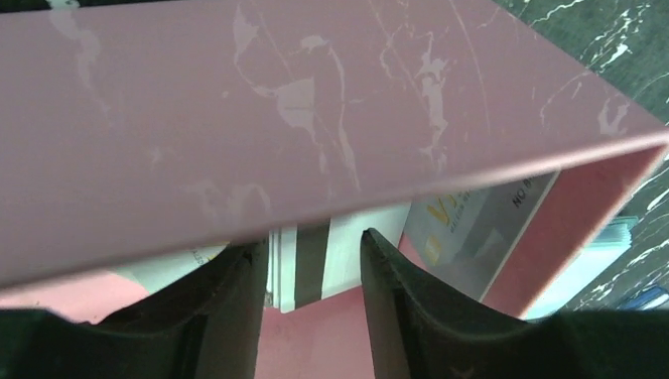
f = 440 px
Checking: how far is the spot at pixel 643,206 from my camera right now, in metres? A rough figure will do. Answer in JSON.
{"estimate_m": 0.32}

So how far away from us is the spot at pixel 439,1 in this picture, in metres? A rough figure will do. Answer in JSON.
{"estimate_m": 0.11}

What's the depth to the spot at pixel 631,129, in metres? A rough figure will do. Answer in JSON.
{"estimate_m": 0.08}

Identify whichever of the spot at pixel 159,179 and the spot at pixel 34,3 lies farther from the camera. Answer in JSON.
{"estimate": "spot at pixel 34,3"}

Estimate the distance from the camera to the spot at pixel 29,99. Give it in metres. A rough figure will do. Answer in JSON.
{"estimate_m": 0.07}

